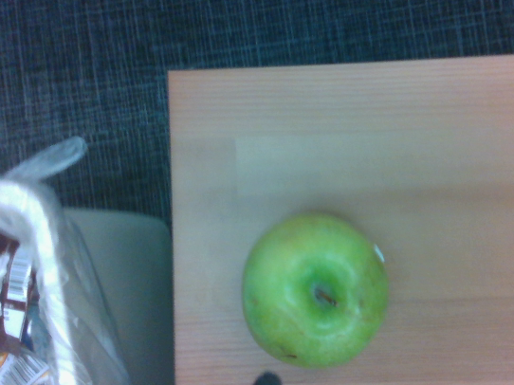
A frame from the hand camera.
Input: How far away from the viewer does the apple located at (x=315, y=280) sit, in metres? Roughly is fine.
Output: 0.26 m
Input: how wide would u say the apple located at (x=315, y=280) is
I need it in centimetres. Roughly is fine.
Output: 7 cm
